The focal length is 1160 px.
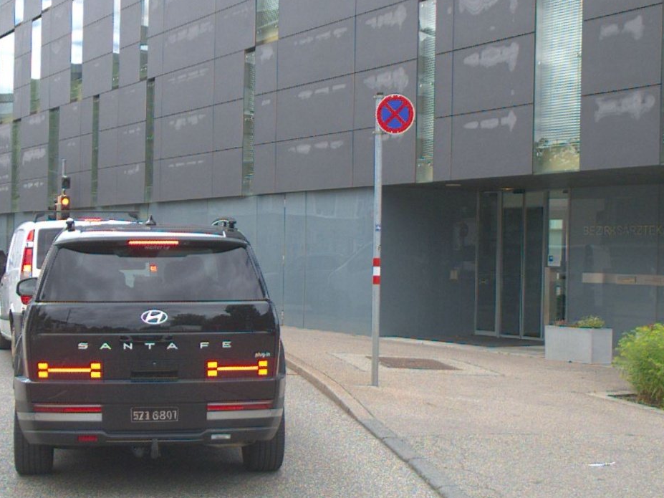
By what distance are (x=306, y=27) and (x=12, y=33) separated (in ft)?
70.2

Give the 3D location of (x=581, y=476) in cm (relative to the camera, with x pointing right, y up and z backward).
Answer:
(168, -148, -810)

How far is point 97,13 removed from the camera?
1361 inches

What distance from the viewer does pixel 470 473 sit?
816 centimetres

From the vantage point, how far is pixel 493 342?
21151 mm

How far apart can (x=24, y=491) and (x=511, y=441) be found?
4.04 meters

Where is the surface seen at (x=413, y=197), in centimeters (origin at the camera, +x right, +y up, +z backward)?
(158, 97, -2289)

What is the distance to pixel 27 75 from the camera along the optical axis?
132 feet

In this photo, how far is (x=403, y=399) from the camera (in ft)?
38.6

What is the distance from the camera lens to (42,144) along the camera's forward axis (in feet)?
127

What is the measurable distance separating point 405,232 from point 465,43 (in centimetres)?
413

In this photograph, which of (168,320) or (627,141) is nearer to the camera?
(168,320)

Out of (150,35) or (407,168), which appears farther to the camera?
(150,35)

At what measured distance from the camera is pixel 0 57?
43039mm

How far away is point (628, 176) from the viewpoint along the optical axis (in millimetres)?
19328

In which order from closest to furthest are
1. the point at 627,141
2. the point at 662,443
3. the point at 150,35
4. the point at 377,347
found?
the point at 662,443 < the point at 627,141 < the point at 377,347 < the point at 150,35

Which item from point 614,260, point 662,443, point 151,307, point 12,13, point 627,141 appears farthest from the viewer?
point 12,13

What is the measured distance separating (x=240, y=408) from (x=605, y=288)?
1507 cm

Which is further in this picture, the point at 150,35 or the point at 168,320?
the point at 150,35

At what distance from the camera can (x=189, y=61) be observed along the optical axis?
29.2 m

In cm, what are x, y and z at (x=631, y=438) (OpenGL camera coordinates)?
(249, -151, -1003)

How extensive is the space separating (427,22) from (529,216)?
4.29 metres

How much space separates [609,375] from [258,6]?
547 inches
